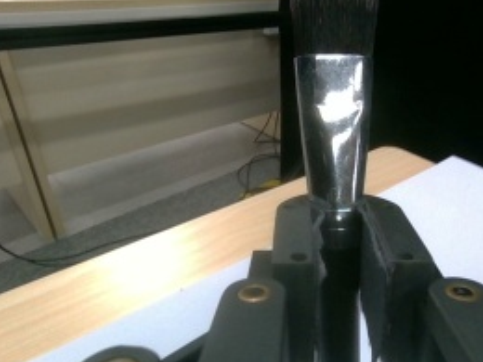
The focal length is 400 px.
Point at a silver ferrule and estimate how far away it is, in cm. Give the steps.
Pixel: (333, 75)
Edges: (334, 54), (334, 212)
Size in pixels = 212 − 54 = 158 px
True size ≈ 3.2 cm
Distance = focal length × true size / size in pixels = 400 × 3.2 / 158 = 8.1 cm
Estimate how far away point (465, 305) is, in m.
0.064
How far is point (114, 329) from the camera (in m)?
0.270
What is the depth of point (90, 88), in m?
1.224
